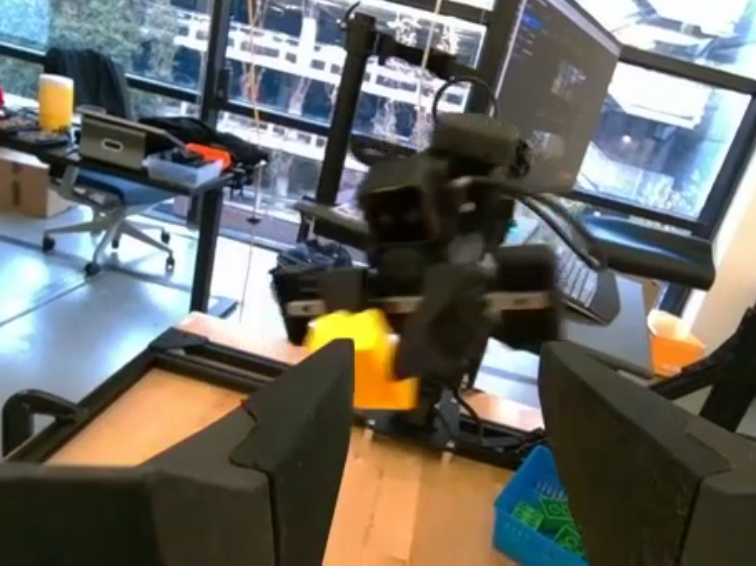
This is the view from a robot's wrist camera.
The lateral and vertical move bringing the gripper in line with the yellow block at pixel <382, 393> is 21 mm to the left and 110 mm down.
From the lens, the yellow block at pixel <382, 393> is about 298 mm away.
